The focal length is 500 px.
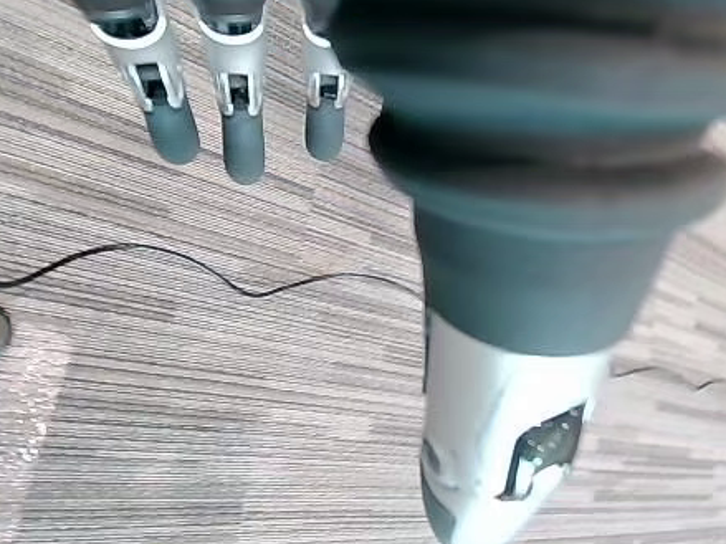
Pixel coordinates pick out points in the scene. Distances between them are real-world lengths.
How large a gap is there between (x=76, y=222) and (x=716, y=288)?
62.98 inches

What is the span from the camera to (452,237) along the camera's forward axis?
63 mm

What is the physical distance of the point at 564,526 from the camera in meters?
1.047

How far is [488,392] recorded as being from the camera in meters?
0.076

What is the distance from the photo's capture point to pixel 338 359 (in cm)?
74.6

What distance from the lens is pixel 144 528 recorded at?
0.585 meters

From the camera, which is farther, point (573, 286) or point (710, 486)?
point (710, 486)

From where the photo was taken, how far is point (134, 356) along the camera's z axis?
581 mm

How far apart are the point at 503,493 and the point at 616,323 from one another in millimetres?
43

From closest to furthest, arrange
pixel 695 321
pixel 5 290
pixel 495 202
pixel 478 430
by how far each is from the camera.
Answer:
pixel 495 202 < pixel 478 430 < pixel 5 290 < pixel 695 321

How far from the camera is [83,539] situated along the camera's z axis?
0.547 metres

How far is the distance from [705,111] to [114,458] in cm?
64.9

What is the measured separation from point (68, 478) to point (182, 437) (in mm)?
128

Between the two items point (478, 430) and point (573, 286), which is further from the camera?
point (478, 430)

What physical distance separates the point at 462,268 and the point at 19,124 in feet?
1.981

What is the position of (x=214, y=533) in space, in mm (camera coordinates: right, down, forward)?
(-190, 333, 635)

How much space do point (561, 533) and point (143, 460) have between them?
2.790ft

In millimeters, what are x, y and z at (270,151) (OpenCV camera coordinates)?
(-129, -169, 685)

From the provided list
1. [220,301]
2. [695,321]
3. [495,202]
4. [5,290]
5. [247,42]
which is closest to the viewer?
[495,202]

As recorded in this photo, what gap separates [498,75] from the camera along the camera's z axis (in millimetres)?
50

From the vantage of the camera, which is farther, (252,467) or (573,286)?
(252,467)

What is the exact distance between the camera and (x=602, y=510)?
3.680ft

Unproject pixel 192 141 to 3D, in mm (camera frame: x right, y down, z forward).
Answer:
(-63, -48, 180)
